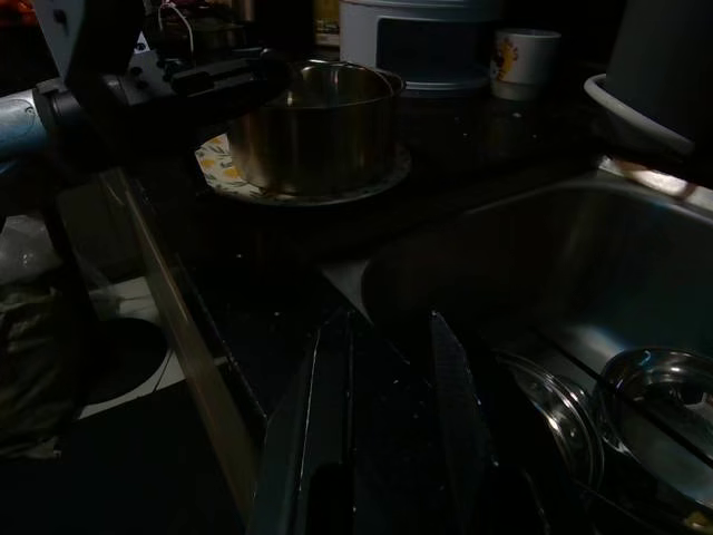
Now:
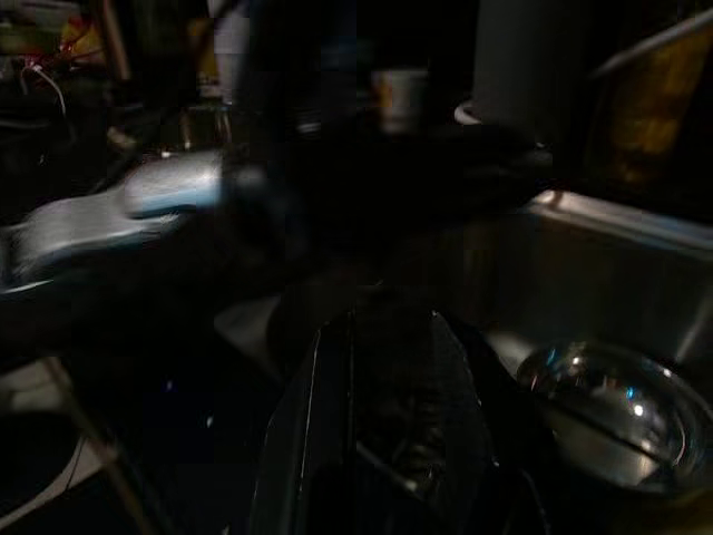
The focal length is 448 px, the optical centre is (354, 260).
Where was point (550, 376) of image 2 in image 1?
[640, 380]
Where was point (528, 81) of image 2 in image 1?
[682, 55]
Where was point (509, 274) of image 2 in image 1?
[613, 267]
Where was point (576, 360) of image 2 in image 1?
[674, 370]
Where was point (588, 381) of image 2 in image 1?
[683, 395]
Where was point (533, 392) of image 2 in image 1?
[617, 392]
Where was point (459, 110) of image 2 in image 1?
[590, 82]
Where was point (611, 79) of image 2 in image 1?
out of view
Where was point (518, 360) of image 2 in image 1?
[606, 357]
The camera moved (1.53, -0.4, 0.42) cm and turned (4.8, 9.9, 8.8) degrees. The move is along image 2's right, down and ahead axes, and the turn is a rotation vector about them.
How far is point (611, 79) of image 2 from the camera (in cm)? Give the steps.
In image 1: out of view, so can't triangulate
Depth by eye ≈ 47.8 cm
